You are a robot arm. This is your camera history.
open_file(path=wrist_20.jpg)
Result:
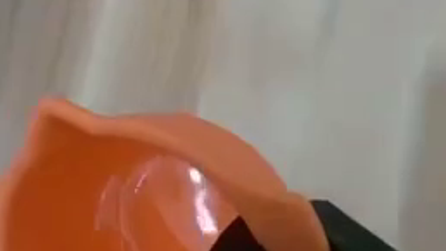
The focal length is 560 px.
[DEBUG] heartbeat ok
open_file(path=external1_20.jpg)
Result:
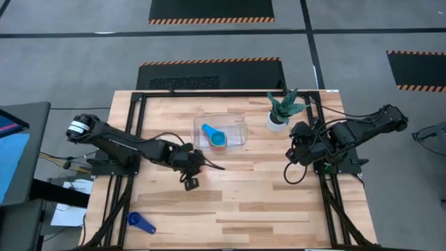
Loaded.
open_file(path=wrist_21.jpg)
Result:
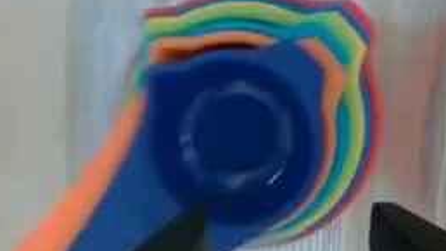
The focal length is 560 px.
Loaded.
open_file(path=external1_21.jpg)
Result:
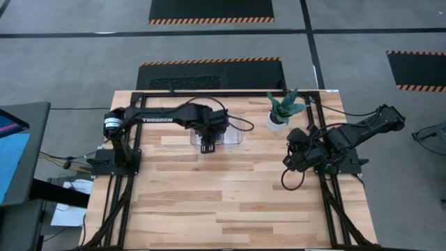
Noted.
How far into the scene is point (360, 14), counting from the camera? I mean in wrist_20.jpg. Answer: about 22.4 centimetres
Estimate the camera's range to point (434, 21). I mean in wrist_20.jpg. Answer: about 22.6 centimetres
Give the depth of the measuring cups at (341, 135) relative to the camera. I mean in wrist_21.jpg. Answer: about 15.7 centimetres
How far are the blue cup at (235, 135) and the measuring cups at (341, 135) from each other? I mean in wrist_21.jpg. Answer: about 3.0 centimetres
